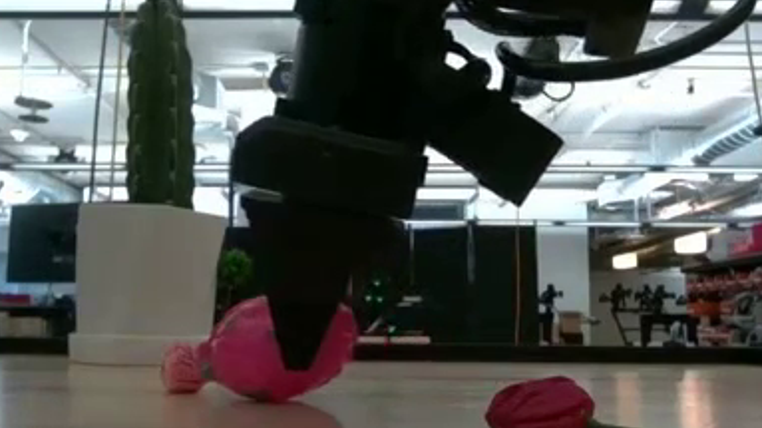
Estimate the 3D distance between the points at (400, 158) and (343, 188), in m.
0.018
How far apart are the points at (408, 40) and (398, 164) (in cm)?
8.3
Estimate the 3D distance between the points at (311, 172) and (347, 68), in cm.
7.4
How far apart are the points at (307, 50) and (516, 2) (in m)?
0.081
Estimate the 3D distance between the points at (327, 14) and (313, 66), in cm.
1.9
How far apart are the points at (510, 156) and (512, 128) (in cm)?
1.0
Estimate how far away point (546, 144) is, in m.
0.248
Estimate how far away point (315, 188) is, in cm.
18.6
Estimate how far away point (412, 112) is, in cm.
24.4
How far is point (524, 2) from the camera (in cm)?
24.1
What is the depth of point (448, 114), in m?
0.245
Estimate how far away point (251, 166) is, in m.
0.186
